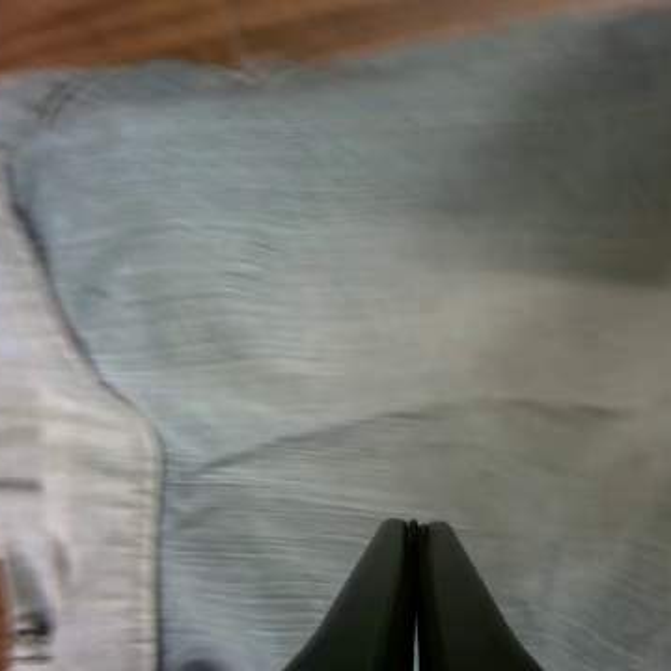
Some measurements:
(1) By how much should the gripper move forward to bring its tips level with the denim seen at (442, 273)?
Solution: roughly 12.5cm
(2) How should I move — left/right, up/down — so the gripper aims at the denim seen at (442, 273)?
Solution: 0.9cm to the right, then 0.4cm up
